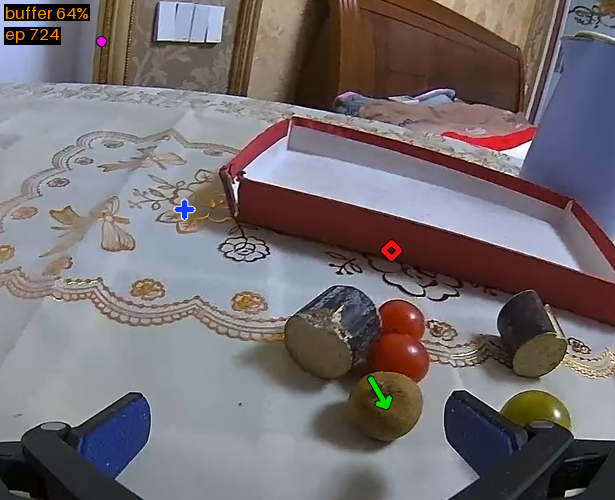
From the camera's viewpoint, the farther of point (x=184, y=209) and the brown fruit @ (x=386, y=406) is point (x=184, y=209).
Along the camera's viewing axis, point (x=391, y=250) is 30 centimetres out.
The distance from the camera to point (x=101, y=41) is 79 centimetres.
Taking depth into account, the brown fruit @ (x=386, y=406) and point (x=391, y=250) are 15 centimetres apart.
